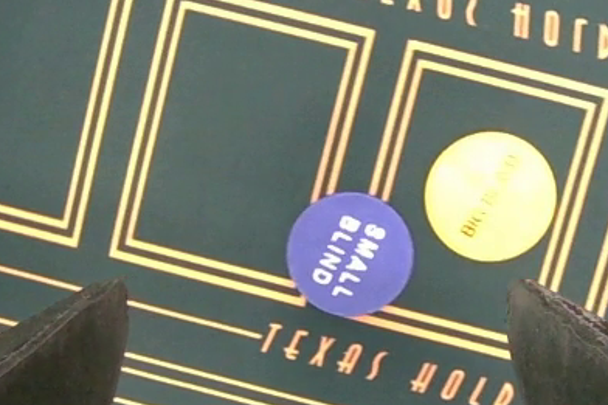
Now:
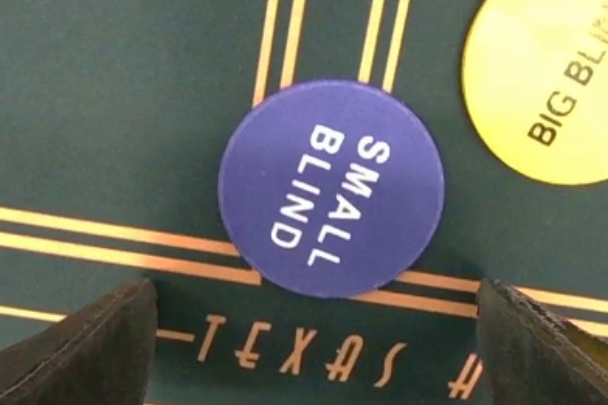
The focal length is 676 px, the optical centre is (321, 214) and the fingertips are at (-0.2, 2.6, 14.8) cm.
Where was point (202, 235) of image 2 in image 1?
[275, 273]
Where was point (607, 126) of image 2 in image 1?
[504, 229]
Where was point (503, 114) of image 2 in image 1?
[446, 218]
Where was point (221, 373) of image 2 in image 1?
[273, 361]
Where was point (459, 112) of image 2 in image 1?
[423, 216]
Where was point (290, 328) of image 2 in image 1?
[319, 335]
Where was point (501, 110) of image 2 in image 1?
[445, 217]
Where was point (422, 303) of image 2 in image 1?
[397, 326]
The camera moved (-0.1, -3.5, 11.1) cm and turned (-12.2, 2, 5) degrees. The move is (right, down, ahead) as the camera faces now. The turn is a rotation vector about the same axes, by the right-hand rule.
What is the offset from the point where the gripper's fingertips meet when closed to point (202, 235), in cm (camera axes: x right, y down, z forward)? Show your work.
Same point in image 1: (275, 273)
Lens distortion: small
Corrected for the turn = (275, 273) rotated by (12.2, -2, -5) degrees = (250, 133)
Parallax in y = 133 - 235 = -102 px
Pixels from centre = 133 - 214 = -81 px
Depth = (focal length × move down - pixels from centre × move ahead) / parallax = (676 × (-3.5) - (-81) × 11.1) / (-102) = (-2366 - (-899.1)) / (-102) = -1466.9 / (-102) = 14.4 cm
Right of the camera = (x - centre x) × depth / focal length = (202 - 321) × 14.4 / 676 = -2.5 cm
Down from the camera = (y - centre y) × depth / focal length = (235 - 214) × 14.4 / 676 = 0.4 cm
Offset = (right, down, depth) - fingertips = (-2.5, 0.4, 14.4) - (-0.2, 2.6, 14.8) = (-2.3, -2.2, -0.4) cm
If I closed now, would that point be between the fingertips? maybe
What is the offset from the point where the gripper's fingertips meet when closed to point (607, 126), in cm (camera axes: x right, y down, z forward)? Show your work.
Same point in image 1: (504, 229)
Lens distortion: small
Corrected for the turn = (504, 229) rotated by (12.2, -2, -5) degrees = (477, 69)
Parallax in x = 477 - 607 = -130 px
Pixels from centre = 477 - 321 = 156 px
Depth = (focal length × move right - pixels from centre × move ahead) / parallax = (676 × (-0.1) - 156 × 11.1) / (-130) = (-67.6 - 1731.6) / (-130) = -1799.2 / (-130) = 13.8 cm
Right of the camera = (x - centre x) × depth / focal length = (607 - 321) × 13.8 / 676 = 5.8 cm
Down from the camera = (y - centre y) × depth / focal length = (126 - 214) × 13.8 / 676 = -1.8 cm
Offset = (right, down, depth) - fingertips = (5.8, -1.8, 13.8) - (-0.2, 2.6, 14.8) = (6.0, -4.4, -1.0) cm
If I closed now, would that point be between the fingertips? no
